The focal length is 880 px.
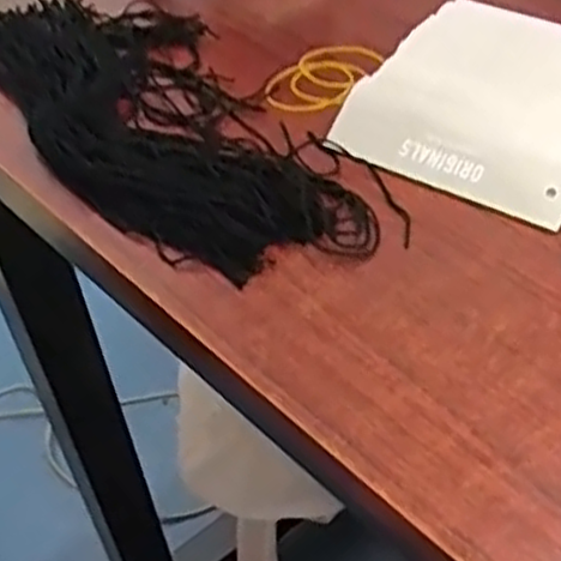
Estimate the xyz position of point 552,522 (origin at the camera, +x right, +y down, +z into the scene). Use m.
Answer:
(0.089, 0.079, 0.279)

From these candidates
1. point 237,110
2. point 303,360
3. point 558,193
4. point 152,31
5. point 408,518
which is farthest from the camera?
point 152,31

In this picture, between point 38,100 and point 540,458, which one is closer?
point 540,458

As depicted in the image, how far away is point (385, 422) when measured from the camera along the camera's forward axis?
315 mm

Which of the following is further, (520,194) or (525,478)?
(520,194)

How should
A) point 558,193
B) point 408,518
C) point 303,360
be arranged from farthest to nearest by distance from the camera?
point 558,193 > point 303,360 > point 408,518

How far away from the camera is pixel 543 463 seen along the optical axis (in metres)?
0.30

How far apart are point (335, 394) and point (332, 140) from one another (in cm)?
16.5

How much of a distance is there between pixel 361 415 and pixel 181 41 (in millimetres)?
314

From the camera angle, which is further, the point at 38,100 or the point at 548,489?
the point at 38,100

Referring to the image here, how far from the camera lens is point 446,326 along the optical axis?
351mm

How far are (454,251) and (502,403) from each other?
8.9 centimetres

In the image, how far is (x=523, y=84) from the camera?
0.44m

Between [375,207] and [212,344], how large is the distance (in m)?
0.11

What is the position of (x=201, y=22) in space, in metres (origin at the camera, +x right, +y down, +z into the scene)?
(-0.046, -0.152, 0.541)

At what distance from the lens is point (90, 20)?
55.2 cm

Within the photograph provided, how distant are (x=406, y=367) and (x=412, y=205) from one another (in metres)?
0.10

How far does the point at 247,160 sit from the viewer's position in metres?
0.43

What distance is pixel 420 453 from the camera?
11.92 inches

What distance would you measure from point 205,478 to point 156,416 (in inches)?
23.10

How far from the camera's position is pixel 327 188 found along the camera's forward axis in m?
0.41

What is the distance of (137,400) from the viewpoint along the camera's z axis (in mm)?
1271

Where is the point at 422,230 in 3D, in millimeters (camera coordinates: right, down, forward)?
(64, -22, 397)
